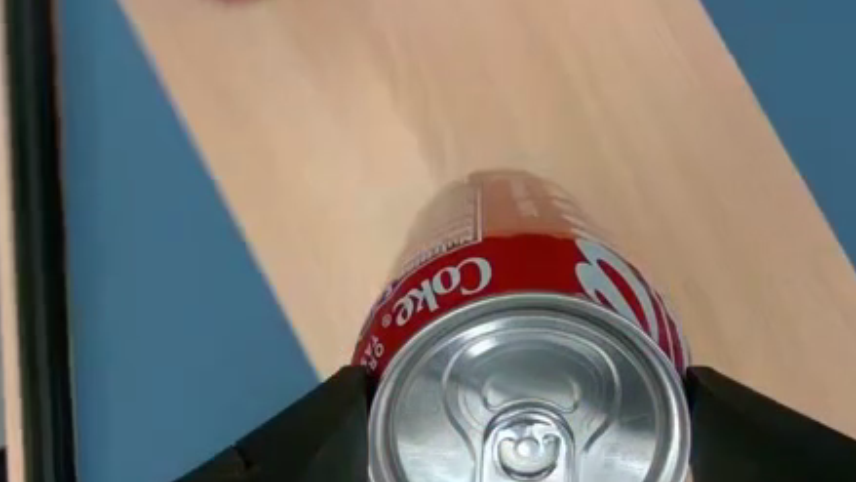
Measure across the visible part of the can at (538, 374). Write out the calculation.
Real size ≈ 4.7 cm
Endpoints: (379, 378), (683, 371)
Size in the image = √((683 − 379)² + (378 − 371)²) = 304 px
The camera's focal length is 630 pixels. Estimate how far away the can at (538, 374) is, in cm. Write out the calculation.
Distance from the camera = focal length × real size ÷ size in the image = 630 × 4.7 ÷ 304 = 9.7 cm
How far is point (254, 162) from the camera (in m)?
0.26
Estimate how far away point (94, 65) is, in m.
0.41
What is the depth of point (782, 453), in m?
0.08
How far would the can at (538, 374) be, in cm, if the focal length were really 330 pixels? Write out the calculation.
Distance from the camera = focal length × real size ÷ size in the image = 330 × 4.7 ÷ 304 = 5.1 cm
